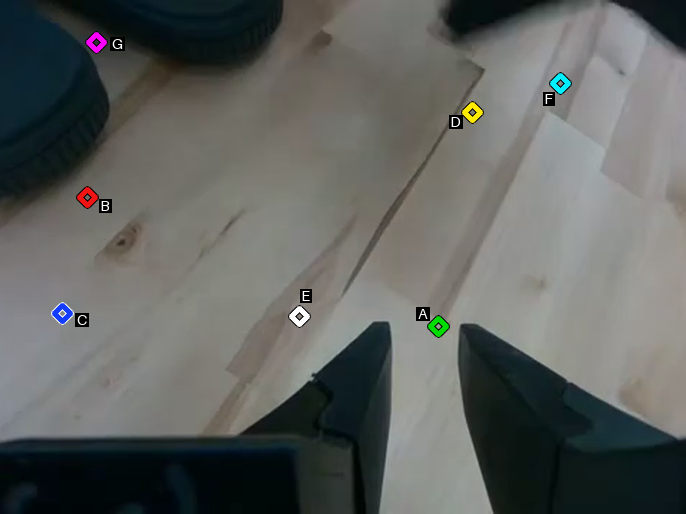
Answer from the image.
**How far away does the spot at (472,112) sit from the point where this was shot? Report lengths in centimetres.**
27.8 cm

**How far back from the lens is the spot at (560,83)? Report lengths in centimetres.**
30.1 cm

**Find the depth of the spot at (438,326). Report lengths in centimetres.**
21.5 cm

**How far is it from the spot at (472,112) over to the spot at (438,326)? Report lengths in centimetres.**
14.1 cm

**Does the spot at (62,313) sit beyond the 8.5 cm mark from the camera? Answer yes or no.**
Yes

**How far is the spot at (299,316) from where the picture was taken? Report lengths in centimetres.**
20.4 cm

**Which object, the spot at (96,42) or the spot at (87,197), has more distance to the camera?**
The spot at (96,42)

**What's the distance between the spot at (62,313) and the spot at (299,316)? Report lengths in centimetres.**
9.0 cm

